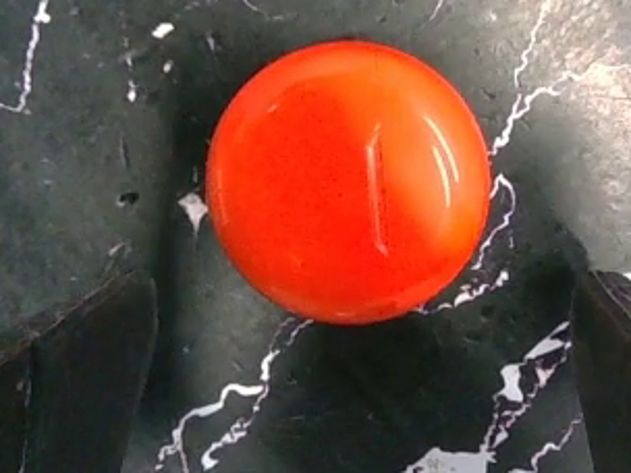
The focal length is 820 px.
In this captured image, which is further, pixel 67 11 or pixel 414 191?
pixel 67 11

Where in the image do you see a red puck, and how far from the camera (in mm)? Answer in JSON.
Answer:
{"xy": [347, 177], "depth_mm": 134}

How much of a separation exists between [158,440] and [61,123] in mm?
66

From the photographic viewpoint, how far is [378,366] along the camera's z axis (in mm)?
163

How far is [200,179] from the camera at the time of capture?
0.159 m

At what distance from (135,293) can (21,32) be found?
0.055 m

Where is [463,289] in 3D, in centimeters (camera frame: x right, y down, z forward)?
(2.9, 1.0, 15.8)

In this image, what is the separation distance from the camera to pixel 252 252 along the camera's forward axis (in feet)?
0.460

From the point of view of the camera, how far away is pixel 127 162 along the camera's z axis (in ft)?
0.527

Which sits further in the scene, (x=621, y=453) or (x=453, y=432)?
(x=453, y=432)

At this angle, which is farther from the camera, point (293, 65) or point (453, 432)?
point (453, 432)

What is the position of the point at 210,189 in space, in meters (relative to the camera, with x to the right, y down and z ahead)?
(-0.018, -0.008, 0.143)

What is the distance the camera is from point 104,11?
155 mm

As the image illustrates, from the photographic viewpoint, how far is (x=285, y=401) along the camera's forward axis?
6.59 inches

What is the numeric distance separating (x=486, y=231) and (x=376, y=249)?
0.029 metres

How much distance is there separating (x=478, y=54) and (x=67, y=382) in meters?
0.089

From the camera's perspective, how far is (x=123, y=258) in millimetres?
165

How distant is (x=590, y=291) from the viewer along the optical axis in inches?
5.22
